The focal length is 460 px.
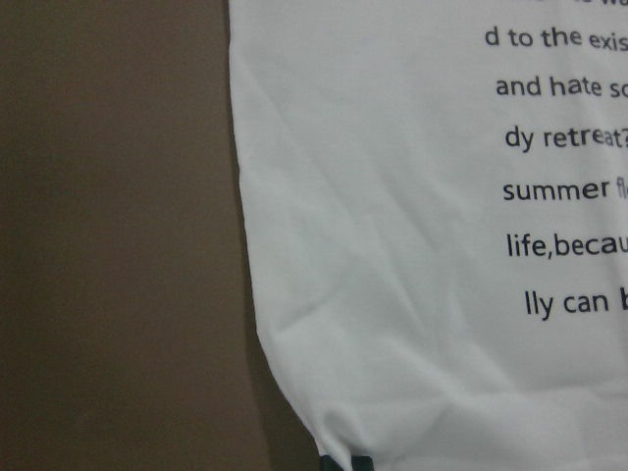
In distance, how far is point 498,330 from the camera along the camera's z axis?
17.3cm

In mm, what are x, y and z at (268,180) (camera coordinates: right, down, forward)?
(-17, -22, 172)

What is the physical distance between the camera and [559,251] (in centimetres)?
18.1

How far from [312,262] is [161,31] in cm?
10.6

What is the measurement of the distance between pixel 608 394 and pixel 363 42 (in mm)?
167

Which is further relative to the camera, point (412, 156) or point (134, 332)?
point (412, 156)

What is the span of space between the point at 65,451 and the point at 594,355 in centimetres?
19.2

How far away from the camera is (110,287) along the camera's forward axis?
0.158m

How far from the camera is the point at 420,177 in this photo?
0.587ft

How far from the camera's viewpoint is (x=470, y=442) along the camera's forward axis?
6.33 inches

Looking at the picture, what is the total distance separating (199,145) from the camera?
6.69 inches

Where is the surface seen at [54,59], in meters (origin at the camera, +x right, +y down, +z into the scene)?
(-0.097, -0.066, 0.169)

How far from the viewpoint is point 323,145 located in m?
0.177

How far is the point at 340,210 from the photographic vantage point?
0.569 feet

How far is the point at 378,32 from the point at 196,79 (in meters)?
0.076

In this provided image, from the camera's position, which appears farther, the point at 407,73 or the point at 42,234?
the point at 407,73

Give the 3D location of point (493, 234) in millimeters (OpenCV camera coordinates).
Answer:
(70, -2, 179)

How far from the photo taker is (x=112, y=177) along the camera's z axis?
0.164 meters

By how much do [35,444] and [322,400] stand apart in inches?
3.71

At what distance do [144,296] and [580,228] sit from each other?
0.557 feet

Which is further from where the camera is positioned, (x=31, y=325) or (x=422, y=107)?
(x=422, y=107)
